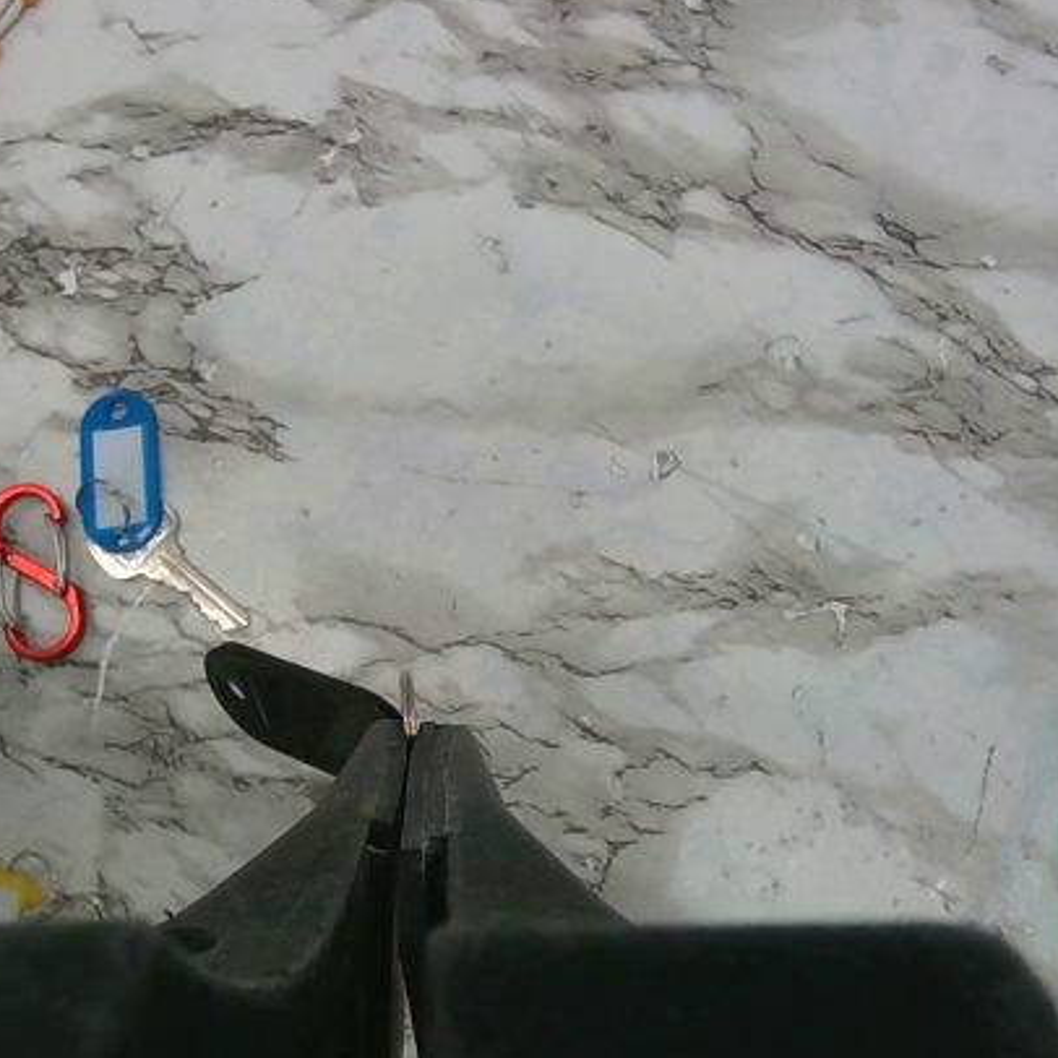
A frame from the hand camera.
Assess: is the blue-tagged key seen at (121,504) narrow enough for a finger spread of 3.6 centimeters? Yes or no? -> yes
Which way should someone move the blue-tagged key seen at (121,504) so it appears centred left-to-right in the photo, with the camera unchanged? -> right
